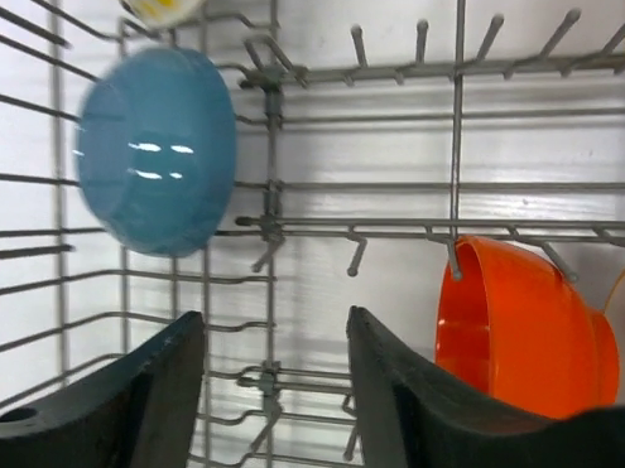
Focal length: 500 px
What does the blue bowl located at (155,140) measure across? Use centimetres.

roughly 8.0 centimetres

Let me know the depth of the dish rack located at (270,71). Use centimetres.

Close to 30.6 centimetres.

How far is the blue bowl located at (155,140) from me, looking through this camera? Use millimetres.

The camera is 228 millimetres from the blue bowl located at (155,140).

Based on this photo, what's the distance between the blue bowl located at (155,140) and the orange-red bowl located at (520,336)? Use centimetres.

approx 17.6 centimetres

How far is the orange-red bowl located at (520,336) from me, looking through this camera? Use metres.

It's roughly 0.191 metres from the lens.

